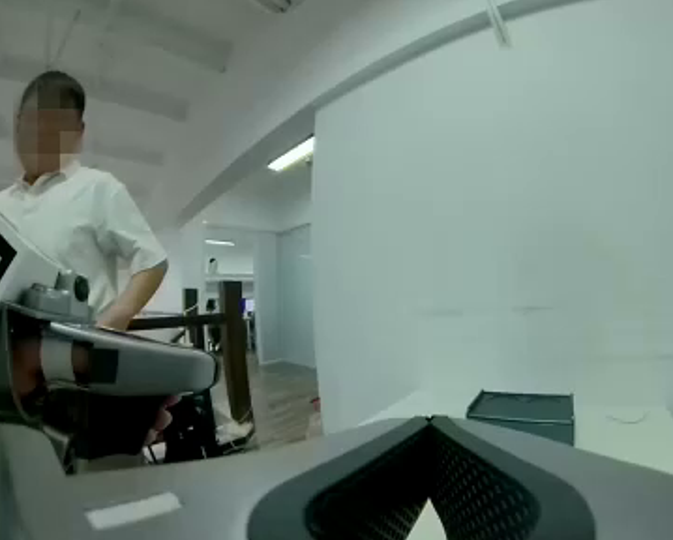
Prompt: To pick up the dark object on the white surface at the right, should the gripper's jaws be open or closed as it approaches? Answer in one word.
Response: Open

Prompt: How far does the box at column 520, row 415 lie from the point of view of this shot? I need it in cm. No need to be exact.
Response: 48cm

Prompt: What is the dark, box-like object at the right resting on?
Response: It is resting on a white surface next to the wall.

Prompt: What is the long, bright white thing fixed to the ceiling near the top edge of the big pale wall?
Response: A ceiling light

